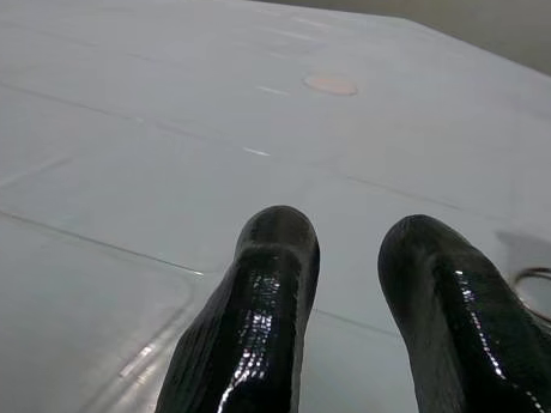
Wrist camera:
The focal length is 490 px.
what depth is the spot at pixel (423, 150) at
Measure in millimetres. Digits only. 327
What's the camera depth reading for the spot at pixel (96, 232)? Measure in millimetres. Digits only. 200
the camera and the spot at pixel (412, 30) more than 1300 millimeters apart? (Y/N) N
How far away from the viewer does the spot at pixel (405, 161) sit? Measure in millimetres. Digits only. 306
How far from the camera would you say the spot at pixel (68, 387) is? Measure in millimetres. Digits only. 141
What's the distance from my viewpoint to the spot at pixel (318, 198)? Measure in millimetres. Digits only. 249
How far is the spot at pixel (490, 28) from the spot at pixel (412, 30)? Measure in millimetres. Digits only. 194
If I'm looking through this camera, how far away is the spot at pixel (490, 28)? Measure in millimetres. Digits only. 872
